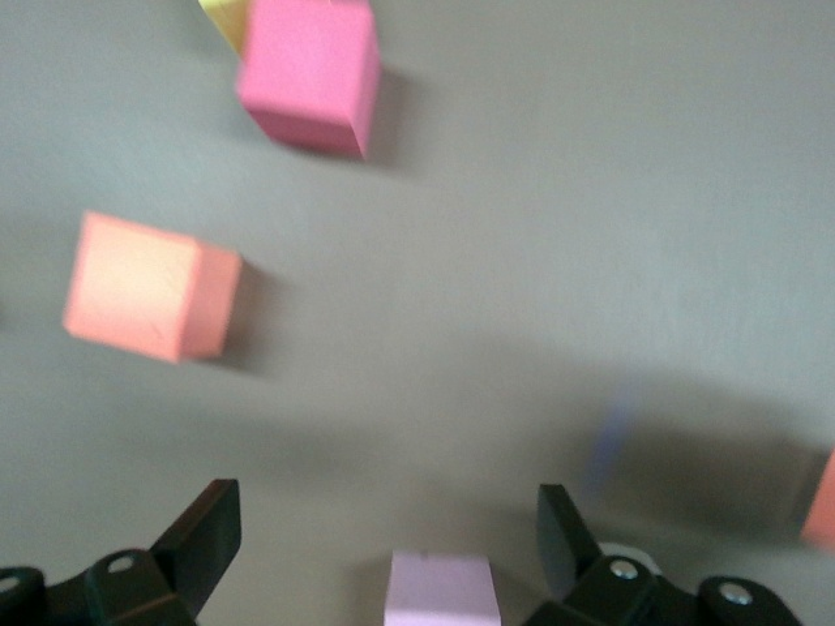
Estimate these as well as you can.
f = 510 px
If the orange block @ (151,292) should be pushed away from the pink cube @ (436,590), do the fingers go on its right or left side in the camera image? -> Right
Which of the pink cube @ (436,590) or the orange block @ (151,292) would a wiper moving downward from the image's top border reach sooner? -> The orange block
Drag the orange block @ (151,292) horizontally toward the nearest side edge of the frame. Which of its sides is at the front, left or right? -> Left
